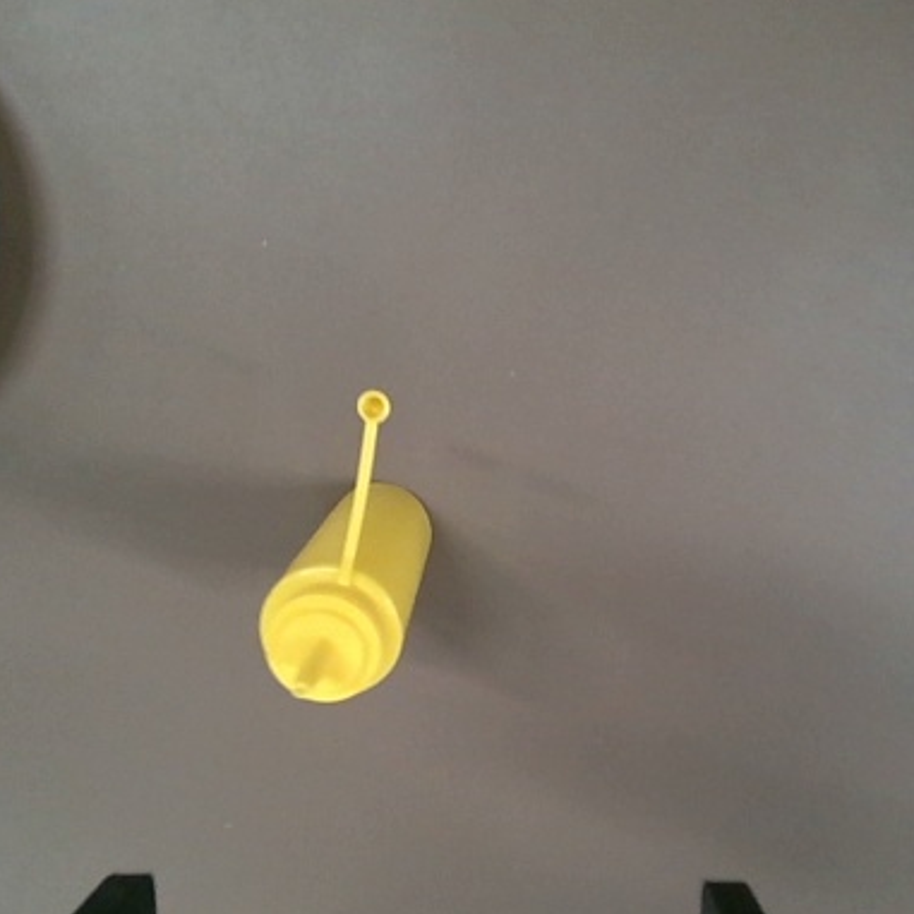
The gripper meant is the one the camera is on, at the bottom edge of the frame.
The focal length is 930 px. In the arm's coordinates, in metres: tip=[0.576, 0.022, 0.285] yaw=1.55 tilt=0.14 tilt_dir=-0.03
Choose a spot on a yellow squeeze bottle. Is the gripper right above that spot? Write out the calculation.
Yellow squeeze bottle: at (334, 620)
Where the gripper would land: (469, 533)
Offset right in the picture ≈ -0.039 m
Offset up in the picture ≈ 0.007 m (measured in the arm's xy plane; from this camera angle, the point appears below the landing spot)
Picture right, in the arm's axes = (cos(yaw), sin(yaw)) = (cos(1.55), sin(1.55)) = (0.021, 1.000)
Picture up, in the arm's axes = (-sin(yaw), cos(yaw)) = (-1.000, 0.021)
Move = offset right × picture right + offset up × picture up = -0.039 × (0.021, 1.000) + 0.007 × (-1.000, 0.021) = (-0.008, -0.039) m
Target = tip + move = (0.576, 0.022) + (-0.008, -0.039) = (0.568, -0.017) m
Distance to move = √((-0.008)² + (-0.039)²) = 0.040 m
Lined up (within 0.02 m)? 0.040 ≥ 0.02, so no
